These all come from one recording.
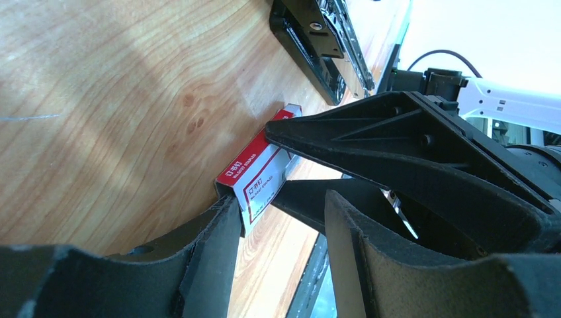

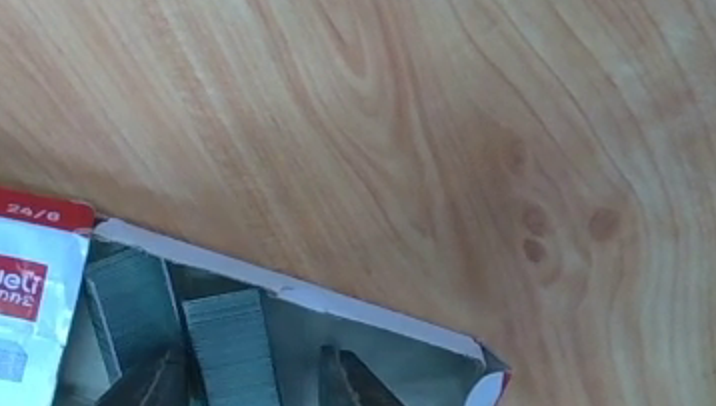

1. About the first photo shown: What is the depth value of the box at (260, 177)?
15.1 cm
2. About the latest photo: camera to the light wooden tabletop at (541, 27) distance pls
13.0 cm
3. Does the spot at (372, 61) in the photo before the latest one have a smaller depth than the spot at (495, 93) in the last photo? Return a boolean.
false
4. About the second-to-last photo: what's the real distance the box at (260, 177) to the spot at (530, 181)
11.3 cm
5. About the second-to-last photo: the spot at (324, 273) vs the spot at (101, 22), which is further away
the spot at (324, 273)
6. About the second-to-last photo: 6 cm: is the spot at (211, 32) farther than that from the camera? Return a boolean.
true
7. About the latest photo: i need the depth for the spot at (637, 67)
13.2 cm
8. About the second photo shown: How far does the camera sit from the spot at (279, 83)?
13.2 cm
